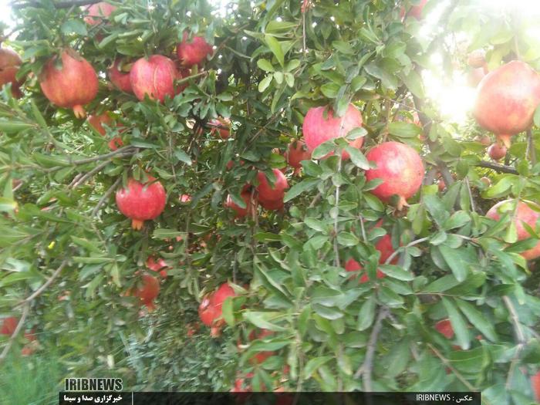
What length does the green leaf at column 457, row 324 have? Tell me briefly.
Estimated 6.4 cm.

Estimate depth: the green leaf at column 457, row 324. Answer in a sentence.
The green leaf at column 457, row 324 sits about 67.5 cm away.

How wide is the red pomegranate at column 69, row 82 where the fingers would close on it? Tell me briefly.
About 9.3 cm.

